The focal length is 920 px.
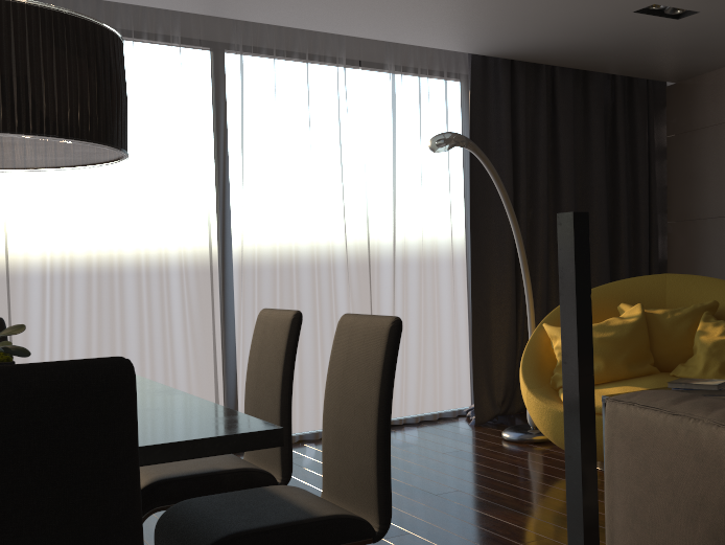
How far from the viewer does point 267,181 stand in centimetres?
586

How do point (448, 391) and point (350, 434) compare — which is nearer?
point (350, 434)

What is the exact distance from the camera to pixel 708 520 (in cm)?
231

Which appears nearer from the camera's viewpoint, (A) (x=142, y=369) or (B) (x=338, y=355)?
(B) (x=338, y=355)

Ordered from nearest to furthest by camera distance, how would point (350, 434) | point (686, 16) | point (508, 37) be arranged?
point (350, 434) → point (686, 16) → point (508, 37)

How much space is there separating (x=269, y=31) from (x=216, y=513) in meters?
4.10

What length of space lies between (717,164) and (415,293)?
249cm

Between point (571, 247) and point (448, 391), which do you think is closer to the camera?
point (571, 247)

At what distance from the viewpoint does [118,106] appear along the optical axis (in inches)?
96.4

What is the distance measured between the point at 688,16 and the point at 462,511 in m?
3.13

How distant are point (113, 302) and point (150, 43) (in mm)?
1497

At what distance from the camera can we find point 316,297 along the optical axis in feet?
19.7

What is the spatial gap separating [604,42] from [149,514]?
14.0 feet

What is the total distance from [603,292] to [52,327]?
10.2 ft

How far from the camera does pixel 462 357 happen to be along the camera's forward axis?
6.64 m

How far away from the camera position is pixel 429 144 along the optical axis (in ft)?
14.9

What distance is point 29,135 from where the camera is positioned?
2.19 m

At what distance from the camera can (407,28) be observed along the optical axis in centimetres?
545

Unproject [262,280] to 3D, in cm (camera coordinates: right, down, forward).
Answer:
(-61, 5, 588)

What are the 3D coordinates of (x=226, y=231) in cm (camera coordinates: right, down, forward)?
(-82, -25, 577)

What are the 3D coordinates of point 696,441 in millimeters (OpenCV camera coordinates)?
(897, 458, 2384)

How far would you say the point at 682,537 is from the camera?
94.8 inches

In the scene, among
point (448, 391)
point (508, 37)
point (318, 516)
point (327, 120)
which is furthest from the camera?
point (448, 391)
